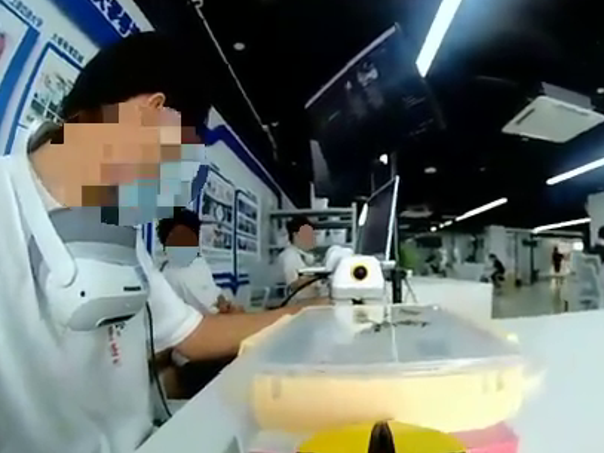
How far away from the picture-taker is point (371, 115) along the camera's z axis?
979mm

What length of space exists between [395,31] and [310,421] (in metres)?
0.96

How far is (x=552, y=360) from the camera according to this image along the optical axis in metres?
0.30

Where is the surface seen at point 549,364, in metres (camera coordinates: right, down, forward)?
(0.326, 0.176, 0.291)

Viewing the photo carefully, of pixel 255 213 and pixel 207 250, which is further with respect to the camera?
pixel 255 213

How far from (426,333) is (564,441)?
0.15 meters

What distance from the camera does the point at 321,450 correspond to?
0.08 m

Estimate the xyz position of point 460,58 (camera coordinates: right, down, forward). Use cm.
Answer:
(134.3, -166.0, 238.4)

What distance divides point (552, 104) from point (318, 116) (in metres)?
2.81

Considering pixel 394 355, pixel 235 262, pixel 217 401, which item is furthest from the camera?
pixel 235 262

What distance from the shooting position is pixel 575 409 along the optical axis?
0.544 ft

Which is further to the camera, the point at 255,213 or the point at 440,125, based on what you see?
the point at 255,213

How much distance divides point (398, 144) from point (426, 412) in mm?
913

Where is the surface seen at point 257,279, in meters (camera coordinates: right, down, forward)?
(-0.679, 0.777, 4.653)

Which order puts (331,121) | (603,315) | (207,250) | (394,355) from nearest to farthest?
(394,355), (603,315), (331,121), (207,250)

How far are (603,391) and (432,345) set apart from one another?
0.26 metres

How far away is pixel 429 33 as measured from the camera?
193.0 centimetres

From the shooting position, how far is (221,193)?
11.399ft

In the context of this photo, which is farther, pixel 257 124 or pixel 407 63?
pixel 257 124

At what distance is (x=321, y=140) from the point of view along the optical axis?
1.29 metres

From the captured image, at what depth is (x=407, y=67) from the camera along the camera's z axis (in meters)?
0.78

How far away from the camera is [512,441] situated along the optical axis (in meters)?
0.10

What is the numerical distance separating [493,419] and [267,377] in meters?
0.11
